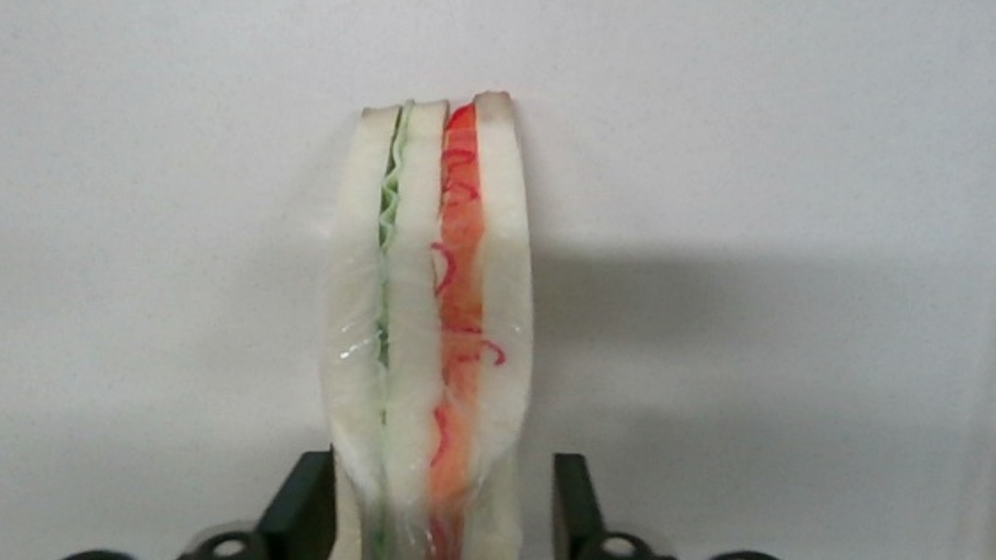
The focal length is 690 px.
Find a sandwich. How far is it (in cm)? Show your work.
Location: (431, 328)
Edges: (323, 386), (530, 386)
Size in the image = 530 - 323 = 207 px
True size ≈ 4.7 cm
Depth = focal length × true size / size in the image = 690 × 4.7 / 207 = 15.7 cm
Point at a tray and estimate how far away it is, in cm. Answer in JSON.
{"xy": [777, 96], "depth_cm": 21.3}
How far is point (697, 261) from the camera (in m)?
0.222
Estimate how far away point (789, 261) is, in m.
0.223
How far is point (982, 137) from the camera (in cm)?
21.6
